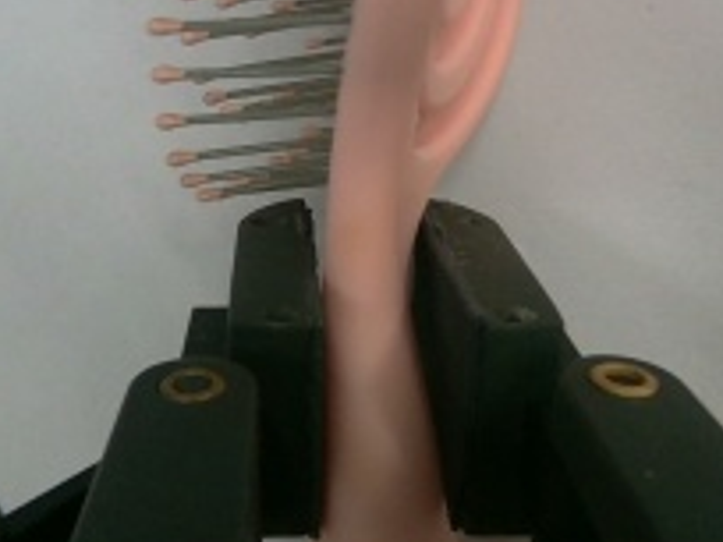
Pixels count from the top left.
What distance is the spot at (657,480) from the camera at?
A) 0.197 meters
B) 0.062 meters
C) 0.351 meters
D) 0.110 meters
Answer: B) 0.062 meters
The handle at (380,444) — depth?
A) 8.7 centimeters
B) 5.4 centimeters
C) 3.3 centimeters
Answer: A) 8.7 centimeters
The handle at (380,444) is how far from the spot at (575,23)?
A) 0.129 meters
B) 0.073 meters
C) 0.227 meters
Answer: B) 0.073 meters
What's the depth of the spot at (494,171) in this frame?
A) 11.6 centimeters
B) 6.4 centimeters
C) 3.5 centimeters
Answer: A) 11.6 centimeters
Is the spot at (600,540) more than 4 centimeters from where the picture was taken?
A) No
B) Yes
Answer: B) Yes
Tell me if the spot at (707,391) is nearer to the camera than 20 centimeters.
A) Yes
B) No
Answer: A) Yes
